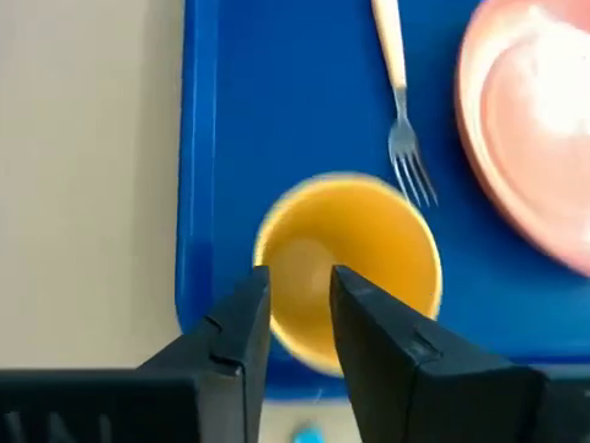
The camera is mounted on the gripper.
Operator: Swiping the fork seen at 413,179 away from the gripper: left or right, from the camera's view?
Robot: right
Operator: If someone wants to set a spoon beside the fork seen at 413,179 on the side opposite the gripper, which side, left or right, in the camera's view should they use?
Robot: right
